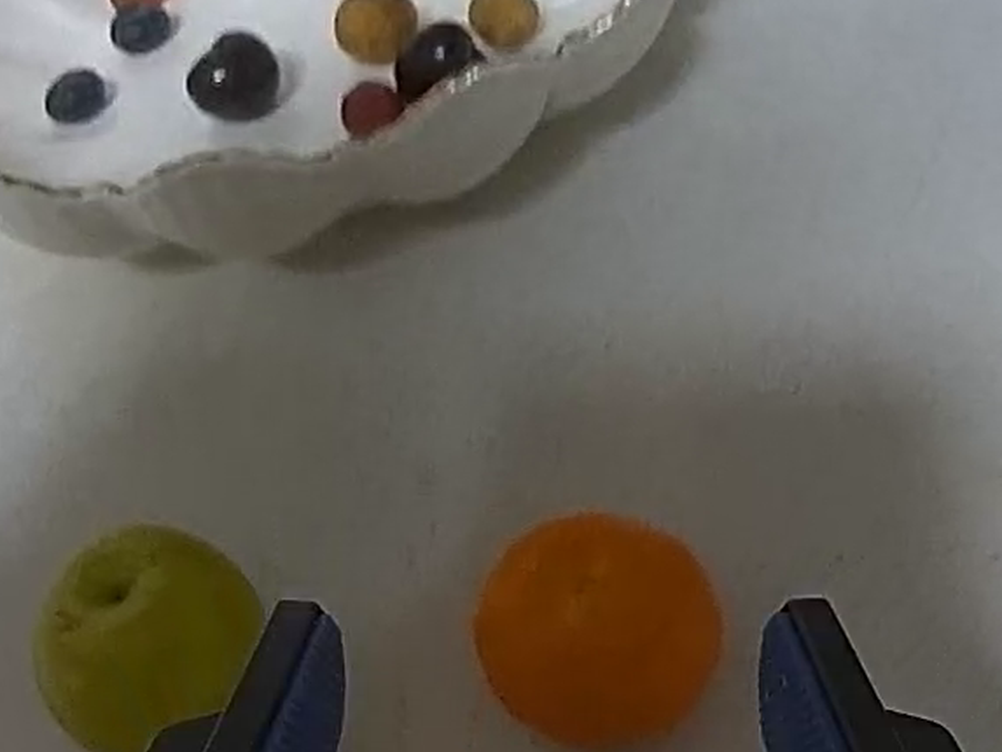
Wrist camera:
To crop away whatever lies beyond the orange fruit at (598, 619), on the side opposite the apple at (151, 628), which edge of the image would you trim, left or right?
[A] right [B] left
[A] right
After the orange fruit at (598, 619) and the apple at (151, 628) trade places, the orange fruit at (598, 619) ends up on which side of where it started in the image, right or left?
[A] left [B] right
[A] left
